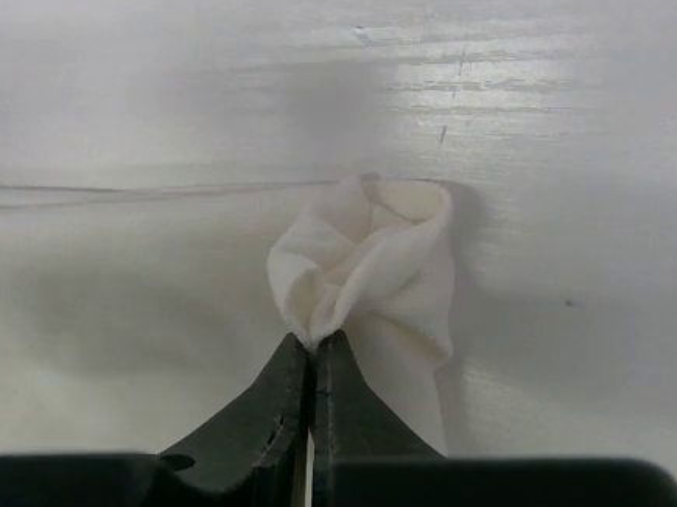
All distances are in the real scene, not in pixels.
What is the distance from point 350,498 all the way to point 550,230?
0.124 meters

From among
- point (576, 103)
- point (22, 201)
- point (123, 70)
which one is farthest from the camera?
point (22, 201)

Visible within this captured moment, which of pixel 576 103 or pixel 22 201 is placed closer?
pixel 576 103

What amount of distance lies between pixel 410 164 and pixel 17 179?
0.149 metres

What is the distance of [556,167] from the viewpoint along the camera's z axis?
0.463 feet

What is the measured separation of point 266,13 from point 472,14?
5.5cm

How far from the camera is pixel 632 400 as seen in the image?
14.6 cm

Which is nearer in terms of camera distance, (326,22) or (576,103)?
(576,103)

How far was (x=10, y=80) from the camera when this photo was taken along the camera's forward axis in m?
0.211

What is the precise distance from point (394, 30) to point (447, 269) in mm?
60

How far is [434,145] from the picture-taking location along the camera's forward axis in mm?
152

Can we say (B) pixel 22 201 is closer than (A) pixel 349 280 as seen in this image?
No

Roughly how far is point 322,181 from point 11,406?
0.172m

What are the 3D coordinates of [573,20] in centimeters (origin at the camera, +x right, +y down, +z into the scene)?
(5.1, -5.0, 13.2)

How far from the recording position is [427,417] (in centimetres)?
16.8

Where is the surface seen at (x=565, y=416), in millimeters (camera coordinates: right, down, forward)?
(57, 41, 154)

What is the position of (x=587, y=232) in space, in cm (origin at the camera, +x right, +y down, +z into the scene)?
(5.7, -0.5, 14.1)

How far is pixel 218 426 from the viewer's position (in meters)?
0.088

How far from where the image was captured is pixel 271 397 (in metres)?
0.100

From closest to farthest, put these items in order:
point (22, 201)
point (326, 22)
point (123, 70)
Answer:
point (326, 22) → point (123, 70) → point (22, 201)

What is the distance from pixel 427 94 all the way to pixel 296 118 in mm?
37

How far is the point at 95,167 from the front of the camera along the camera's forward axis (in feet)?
0.666

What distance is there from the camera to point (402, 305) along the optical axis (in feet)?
0.497
